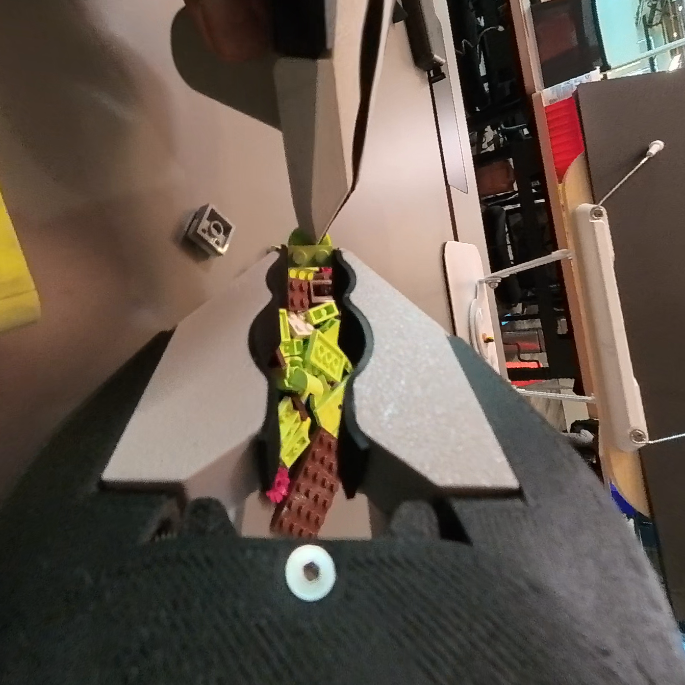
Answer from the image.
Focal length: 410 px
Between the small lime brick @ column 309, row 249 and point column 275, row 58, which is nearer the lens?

I'd say point column 275, row 58.

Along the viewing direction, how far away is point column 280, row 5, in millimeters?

I'd estimate 81 mm.

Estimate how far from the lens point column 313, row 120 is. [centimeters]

Somewhere near 9.9 cm.

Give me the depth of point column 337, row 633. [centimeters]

It's about 5.0 cm away.

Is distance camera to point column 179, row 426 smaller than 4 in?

Yes.

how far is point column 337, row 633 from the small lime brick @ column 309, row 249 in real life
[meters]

Roughly 0.112 m.

